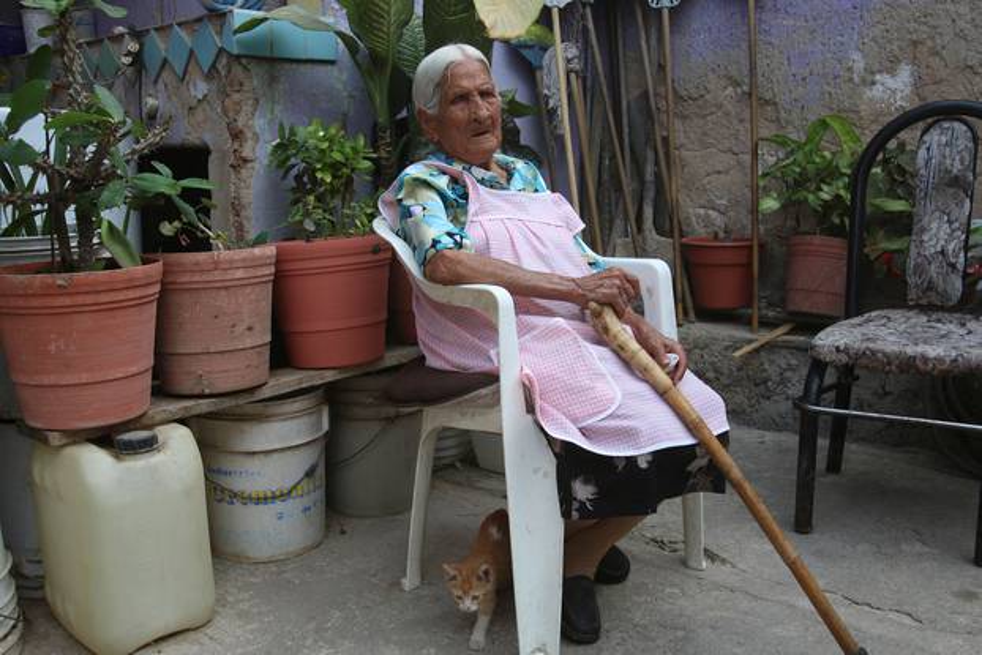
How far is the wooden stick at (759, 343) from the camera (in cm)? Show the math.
Endpoints: (733, 357), (793, 324)
Real span: about 25.6 cm
Span in the image = sqrt((793 - 733)^2 + (357 - 324)^2) = 68 px
Focal length: about 880 px
Depth = focal length * real span / span in the image = 880 * 25.6 / 68 = 331.3 cm
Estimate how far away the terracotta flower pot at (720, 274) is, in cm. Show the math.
Endpoints: (716, 238), (716, 311)
Real span: about 28.8 cm
Span in the image = 311 - 238 = 73 px
Depth = focal length * real span / span in the image = 880 * 28.8 / 73 = 347.2 cm
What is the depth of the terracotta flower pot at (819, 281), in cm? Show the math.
Endpoints: (816, 234), (816, 315)
Real span: about 29.5 cm
Span in the image = 315 - 234 = 81 px
Depth = focal length * real span / span in the image = 880 * 29.5 / 81 = 320.5 cm
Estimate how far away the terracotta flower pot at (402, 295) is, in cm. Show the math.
Endpoints: (396, 256), (404, 344)
Real span: about 27.4 cm
Span in the image = sqrt((404 - 396)^2 + (344 - 256)^2) = 88 px
Depth = focal length * real span / span in the image = 880 * 27.4 / 88 = 274.0 cm
